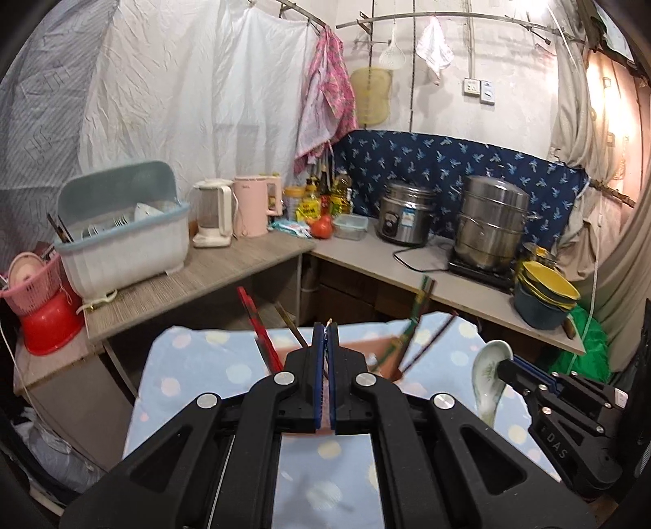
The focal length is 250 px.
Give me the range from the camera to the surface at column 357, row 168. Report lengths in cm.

Maybe 139.6 centimeters.

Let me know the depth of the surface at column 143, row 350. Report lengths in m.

Estimated at 0.569 meters.

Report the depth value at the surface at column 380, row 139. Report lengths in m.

1.233 meters.

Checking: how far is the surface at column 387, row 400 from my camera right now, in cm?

Depth: 6.7 centimeters.

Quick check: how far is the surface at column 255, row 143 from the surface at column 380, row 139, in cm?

66.6 centimeters or so.

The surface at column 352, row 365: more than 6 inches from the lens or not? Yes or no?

no

